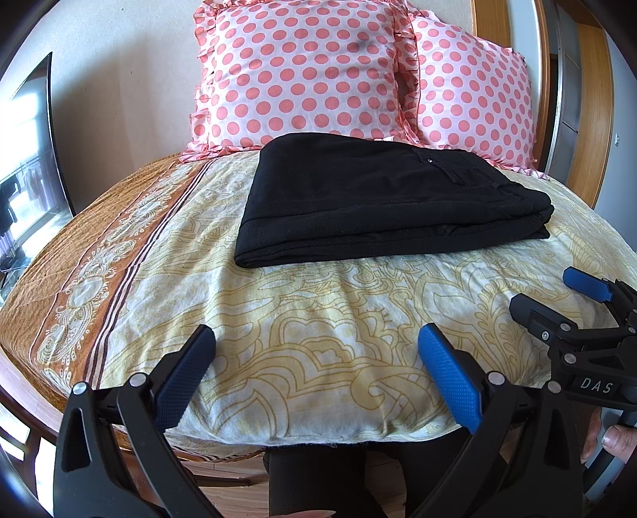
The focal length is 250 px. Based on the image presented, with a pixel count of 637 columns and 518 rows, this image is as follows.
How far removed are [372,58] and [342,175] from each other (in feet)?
1.268

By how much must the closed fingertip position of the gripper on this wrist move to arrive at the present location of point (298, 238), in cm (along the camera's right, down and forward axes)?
(-1.2, -4.9, 2.2)

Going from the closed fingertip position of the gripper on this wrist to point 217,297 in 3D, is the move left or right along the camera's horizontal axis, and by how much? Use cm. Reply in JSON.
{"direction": "left", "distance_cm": 5.8}

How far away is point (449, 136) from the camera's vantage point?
44.1 centimetres

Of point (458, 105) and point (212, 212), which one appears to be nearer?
point (212, 212)

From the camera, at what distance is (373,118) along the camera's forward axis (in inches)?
16.90

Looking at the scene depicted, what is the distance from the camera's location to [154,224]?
21.6 centimetres

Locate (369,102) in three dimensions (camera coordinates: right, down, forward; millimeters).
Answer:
(104, -322, 416)

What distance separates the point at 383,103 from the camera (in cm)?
42.4

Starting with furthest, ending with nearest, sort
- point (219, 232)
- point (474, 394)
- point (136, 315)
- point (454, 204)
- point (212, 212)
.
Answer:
point (212, 212) > point (219, 232) > point (454, 204) > point (136, 315) > point (474, 394)

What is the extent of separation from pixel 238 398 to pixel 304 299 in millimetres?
66

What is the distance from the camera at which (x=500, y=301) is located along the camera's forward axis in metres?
0.125

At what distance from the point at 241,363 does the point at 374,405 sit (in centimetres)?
6.3

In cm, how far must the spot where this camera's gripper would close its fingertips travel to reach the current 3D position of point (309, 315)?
0.8

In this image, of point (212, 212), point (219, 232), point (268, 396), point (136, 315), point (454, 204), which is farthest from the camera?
point (212, 212)

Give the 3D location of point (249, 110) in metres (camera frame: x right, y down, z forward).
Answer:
(-0.134, -0.293, 0.401)

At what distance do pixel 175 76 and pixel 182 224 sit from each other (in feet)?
1.839

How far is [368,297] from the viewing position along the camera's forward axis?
13.8 centimetres

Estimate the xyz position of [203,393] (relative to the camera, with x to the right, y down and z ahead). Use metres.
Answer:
(-0.051, 0.059, 0.089)

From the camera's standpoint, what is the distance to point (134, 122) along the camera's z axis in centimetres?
47.0

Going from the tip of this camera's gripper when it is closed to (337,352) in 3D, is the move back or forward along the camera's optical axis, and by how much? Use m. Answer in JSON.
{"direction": "back", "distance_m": 0.022}

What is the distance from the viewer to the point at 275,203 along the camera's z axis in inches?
6.88

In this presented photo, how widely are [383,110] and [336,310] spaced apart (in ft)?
1.543

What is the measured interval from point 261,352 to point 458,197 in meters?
0.199

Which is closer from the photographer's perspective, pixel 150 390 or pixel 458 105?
pixel 150 390

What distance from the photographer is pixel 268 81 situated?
1.258ft

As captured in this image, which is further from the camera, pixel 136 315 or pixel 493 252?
pixel 493 252
